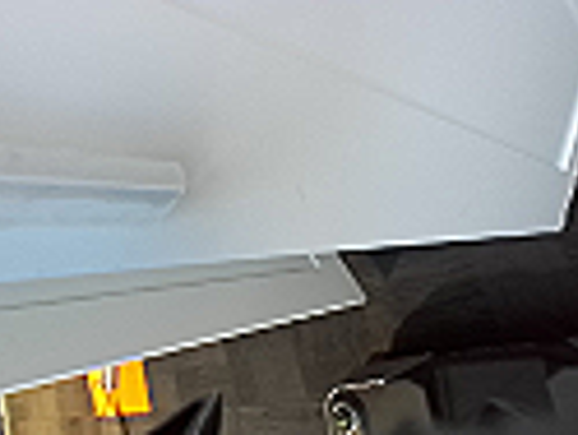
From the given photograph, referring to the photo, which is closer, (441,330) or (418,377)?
(418,377)

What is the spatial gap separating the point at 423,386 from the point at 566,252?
0.39 m

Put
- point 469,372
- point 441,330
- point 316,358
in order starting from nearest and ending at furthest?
point 469,372 < point 441,330 < point 316,358

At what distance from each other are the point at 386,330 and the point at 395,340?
0.03m

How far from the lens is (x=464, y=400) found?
0.70m

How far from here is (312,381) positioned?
47.85 inches

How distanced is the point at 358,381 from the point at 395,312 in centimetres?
27.6

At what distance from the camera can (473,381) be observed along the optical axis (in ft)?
2.27

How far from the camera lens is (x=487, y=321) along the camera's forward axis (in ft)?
2.92

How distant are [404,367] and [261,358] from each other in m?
0.69

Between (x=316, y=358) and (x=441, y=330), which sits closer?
(x=441, y=330)

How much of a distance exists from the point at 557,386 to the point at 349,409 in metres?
0.37

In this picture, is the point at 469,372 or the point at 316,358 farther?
the point at 316,358

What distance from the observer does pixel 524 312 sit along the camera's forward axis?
84.1 cm

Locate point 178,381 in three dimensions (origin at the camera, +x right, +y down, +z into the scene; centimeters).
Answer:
(-47.7, 70.6, 171.5)

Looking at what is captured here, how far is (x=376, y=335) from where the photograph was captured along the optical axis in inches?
42.23

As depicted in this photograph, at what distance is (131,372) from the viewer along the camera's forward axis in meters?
1.77

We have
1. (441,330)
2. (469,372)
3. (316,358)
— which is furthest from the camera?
(316,358)

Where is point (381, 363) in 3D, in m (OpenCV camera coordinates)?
(0.200, 0.315, 0.874)

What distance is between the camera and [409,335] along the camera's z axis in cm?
101.0

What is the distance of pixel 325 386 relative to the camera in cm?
118.2

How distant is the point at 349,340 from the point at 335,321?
66 mm

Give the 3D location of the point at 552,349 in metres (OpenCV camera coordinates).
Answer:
(0.422, 0.211, 0.650)
